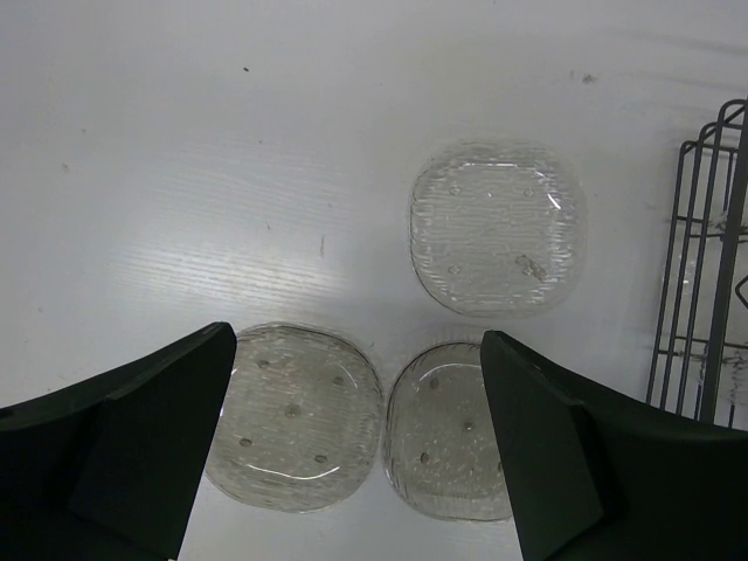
| distance, fingertips to the dish rack at (703, 297) | 36.8 centimeters |
